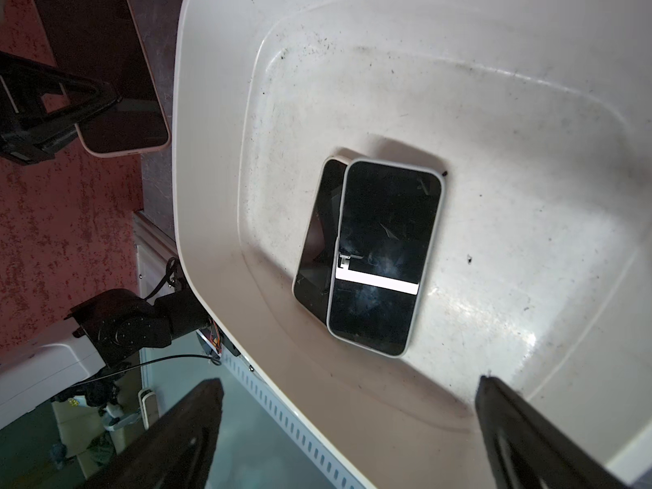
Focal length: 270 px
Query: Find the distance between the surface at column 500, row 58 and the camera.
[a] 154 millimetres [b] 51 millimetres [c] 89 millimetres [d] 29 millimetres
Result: [a] 154 millimetres
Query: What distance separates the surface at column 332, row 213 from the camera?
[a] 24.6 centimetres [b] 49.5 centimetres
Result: [a] 24.6 centimetres
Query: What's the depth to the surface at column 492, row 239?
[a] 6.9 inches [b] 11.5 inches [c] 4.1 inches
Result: [a] 6.9 inches
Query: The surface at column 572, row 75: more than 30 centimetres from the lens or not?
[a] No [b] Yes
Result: [a] No
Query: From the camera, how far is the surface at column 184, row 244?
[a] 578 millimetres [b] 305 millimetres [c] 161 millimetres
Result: [b] 305 millimetres
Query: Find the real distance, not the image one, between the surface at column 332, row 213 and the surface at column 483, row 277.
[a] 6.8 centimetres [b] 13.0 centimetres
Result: [b] 13.0 centimetres
